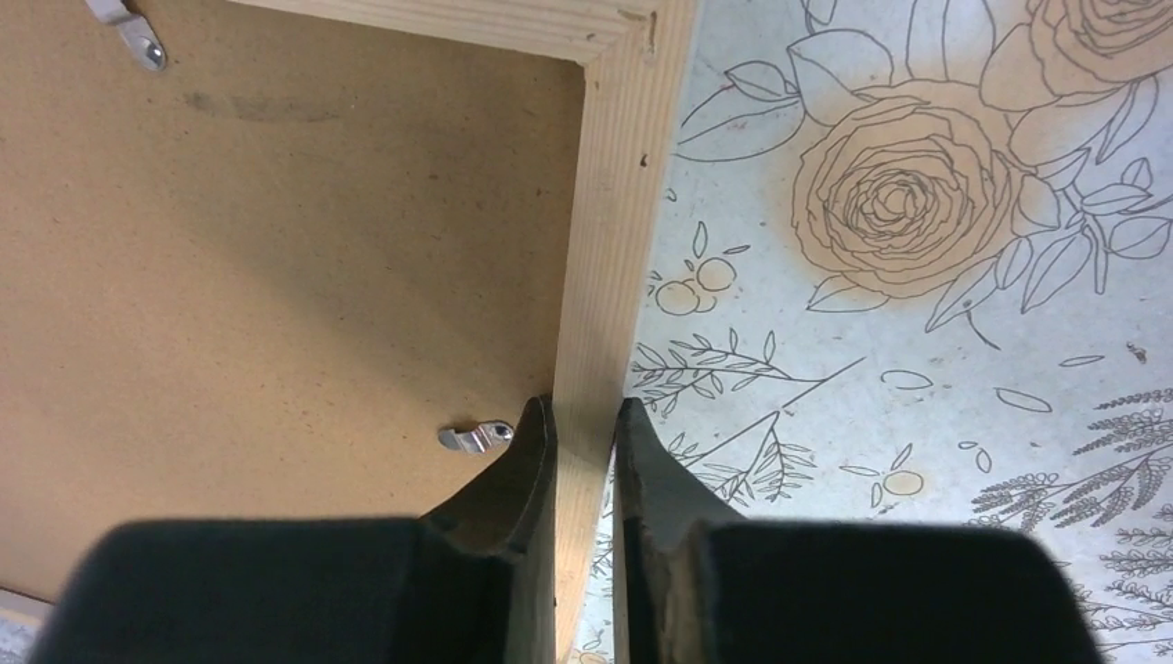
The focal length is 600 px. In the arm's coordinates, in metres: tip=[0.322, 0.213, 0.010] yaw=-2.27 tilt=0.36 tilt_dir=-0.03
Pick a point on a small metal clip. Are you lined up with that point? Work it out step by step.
Small metal clip: pixel (490, 435)
Spot straight below the gripper: (589, 411)
Gap right in the image ≈ -0.028 m
Gap up in the image ≈ -0.015 m
Image right, in the arm's axes = (cos(yaw), sin(yaw)) = (cos(-2.27), sin(-2.27)) = (-0.644, -0.765)
Image up, in the arm's axes = (-sin(yaw), cos(yaw)) = (0.765, -0.644)
Move = gap right × image right + gap up × image up = -0.028 × (-0.644, -0.765) + (-0.015) × (0.765, -0.644) = (0.007, 0.031) m
Goal = tip + move = (0.322, 0.213) + (0.007, 0.031) = (0.329, 0.244) m
Length of the move = √(0.007² + 0.031²) = 0.032 m
Lined up (within 0.02 m)? 0.032 ≥ 0.02, so no
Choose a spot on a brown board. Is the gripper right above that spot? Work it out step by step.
Brown board: pixel (287, 204)
Spot straight below the gripper: (589, 411)
Gap right in the image ≈ -0.068 m
Gap up in the image ≈ 0.050 m
Image right, in the arm's axes = (cos(yaw), sin(yaw)) = (cos(-2.27), sin(-2.27)) = (-0.644, -0.765)
Image up, in the arm's axes = (-sin(yaw), cos(yaw)) = (0.765, -0.644)
Move = gap right × image right + gap up × image up = -0.068 × (-0.644, -0.765) + 0.050 × (0.765, -0.644) = (0.082, 0.020) m
Goal = tip + move = (0.322, 0.213) + (0.082, 0.020) = (0.404, 0.233) m
Length of the move = √(0.082² + 0.020²) = 0.084 m
Lined up (within 0.02 m)? 0.084 ≥ 0.02, so no
